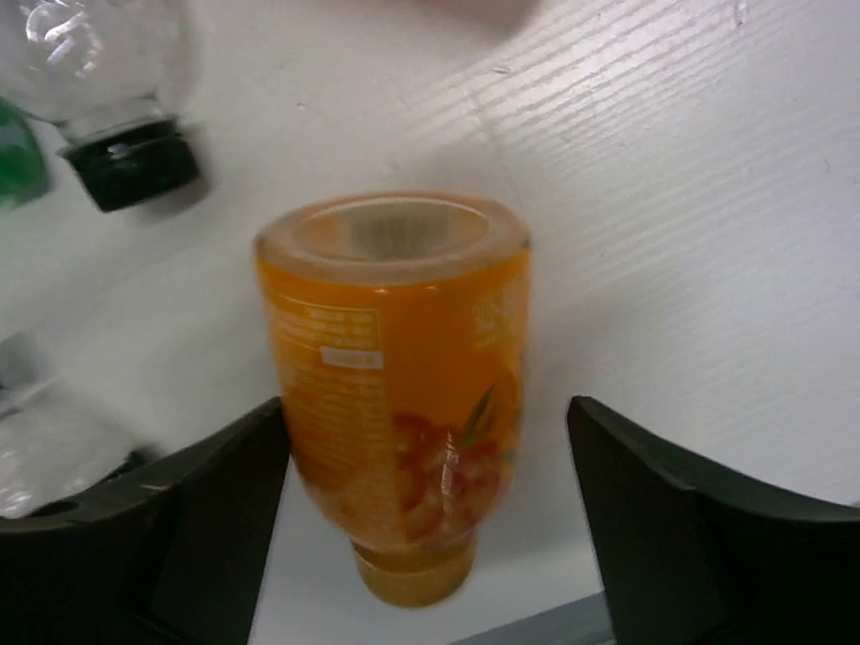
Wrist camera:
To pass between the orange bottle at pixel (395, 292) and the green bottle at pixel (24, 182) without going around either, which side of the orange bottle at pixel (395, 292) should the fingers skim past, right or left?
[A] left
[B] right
A
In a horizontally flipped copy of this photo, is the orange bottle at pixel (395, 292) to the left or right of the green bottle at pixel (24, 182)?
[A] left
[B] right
A
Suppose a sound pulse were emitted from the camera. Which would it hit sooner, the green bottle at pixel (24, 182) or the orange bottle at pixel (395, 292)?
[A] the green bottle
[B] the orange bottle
B
